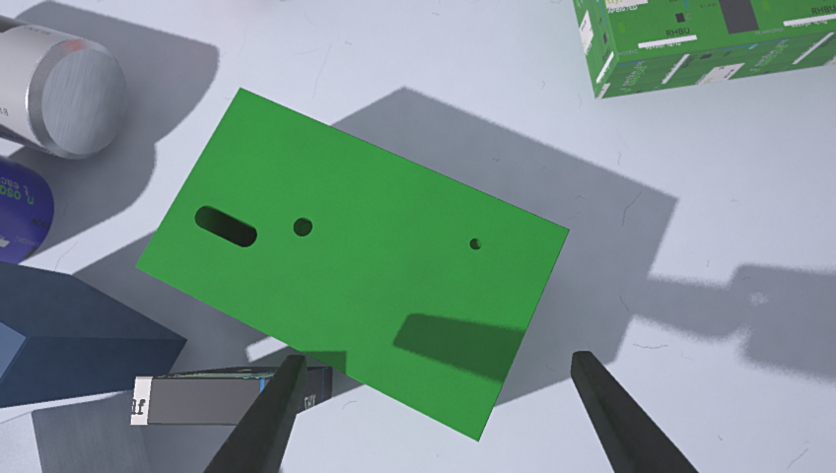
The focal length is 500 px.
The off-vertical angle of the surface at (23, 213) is 2 deg.
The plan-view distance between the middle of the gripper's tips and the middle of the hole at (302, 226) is 81 millimetres.
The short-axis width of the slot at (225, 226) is 10 millimetres.
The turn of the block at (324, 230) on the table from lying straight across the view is 26 deg.
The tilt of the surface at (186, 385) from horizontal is 0 deg.
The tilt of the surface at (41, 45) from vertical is 65 deg.
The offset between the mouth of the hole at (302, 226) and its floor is 9 millimetres.
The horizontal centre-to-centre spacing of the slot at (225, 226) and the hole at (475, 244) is 107 millimetres.
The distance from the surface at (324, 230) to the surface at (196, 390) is 78 millimetres.
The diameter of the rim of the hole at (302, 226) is 8 millimetres.
